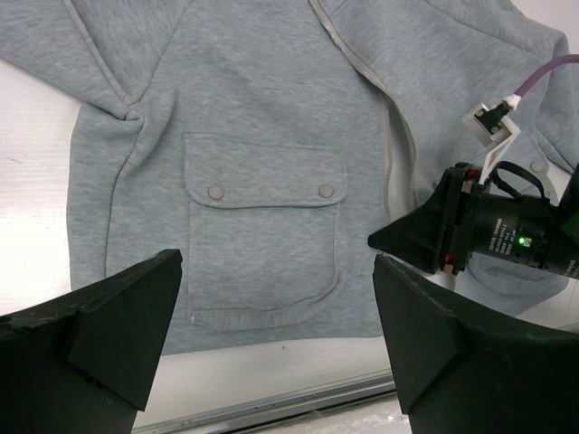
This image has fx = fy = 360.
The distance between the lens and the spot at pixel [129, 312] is 4.1 in.
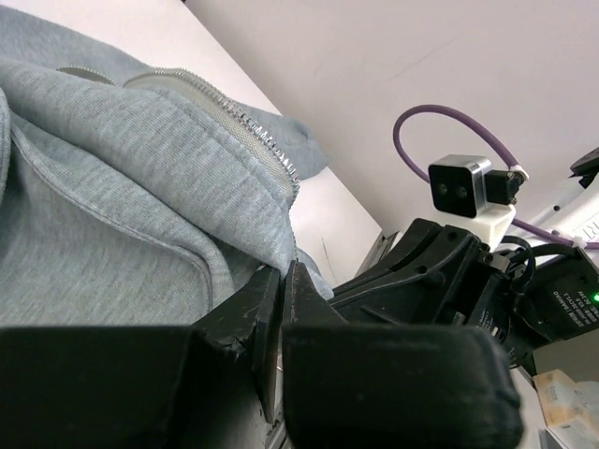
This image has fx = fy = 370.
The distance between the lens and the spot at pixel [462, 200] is 10.6 in.
